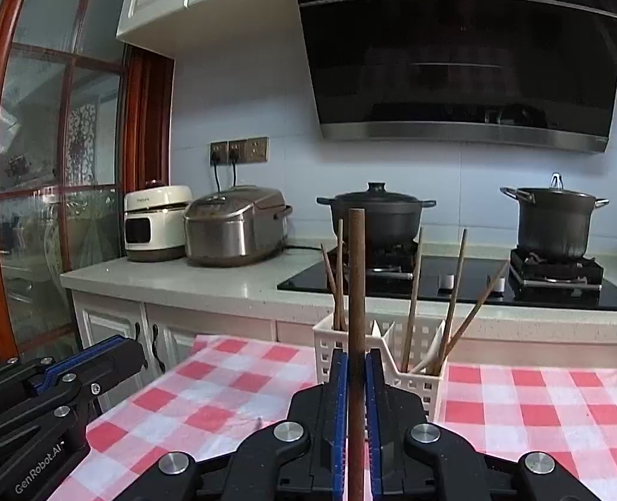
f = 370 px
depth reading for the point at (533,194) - 714 mm
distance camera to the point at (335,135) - 1117 mm
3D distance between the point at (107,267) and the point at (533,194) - 1241 mm
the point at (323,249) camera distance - 1153 mm
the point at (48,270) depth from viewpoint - 1128 mm
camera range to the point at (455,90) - 899 mm
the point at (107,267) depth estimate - 1077 mm
